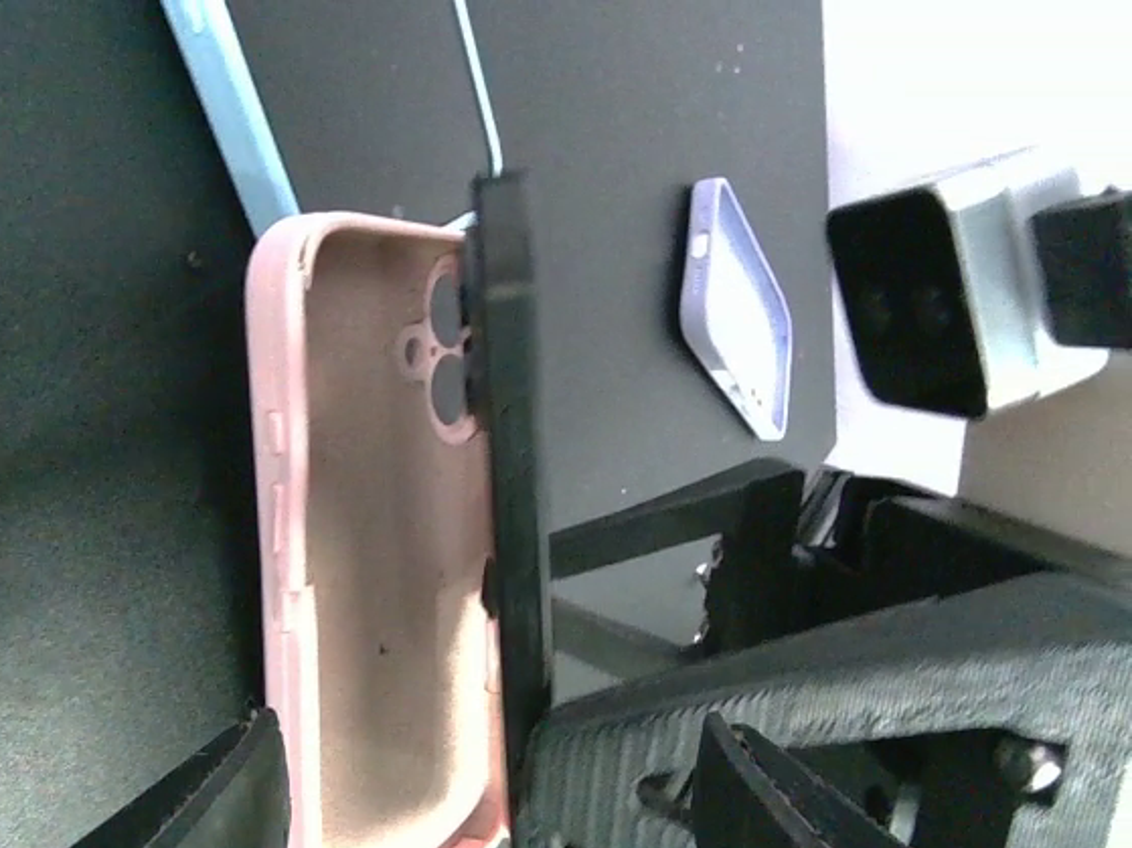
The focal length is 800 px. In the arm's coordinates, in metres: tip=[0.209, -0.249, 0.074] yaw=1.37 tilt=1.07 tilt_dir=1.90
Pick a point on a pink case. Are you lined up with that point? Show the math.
Pink case: pixel (373, 494)
Going straight down, the gripper lands at: (152, 691)
Offset right in the image ≈ 0.044 m
Offset up in the image ≈ 0.033 m
Image right, in the arm's axes = (cos(yaw), sin(yaw)) = (cos(1.37), sin(1.37)) = (0.199, 0.980)
Image up, in the arm's axes = (-sin(yaw), cos(yaw)) = (-0.980, 0.199)
Move = offset right · image right + offset up · image up = 0.044 · (0.199, 0.980) + 0.033 · (-0.980, 0.199) = (-0.024, 0.050) m
Target = tip + move = (0.209, -0.249) + (-0.024, 0.050) = (0.185, -0.199) m
Length of the move = √((-0.024)² + 0.050²) = 0.055 m
Lined up (within 0.02 m)? 0.055 ≥ 0.02, so no
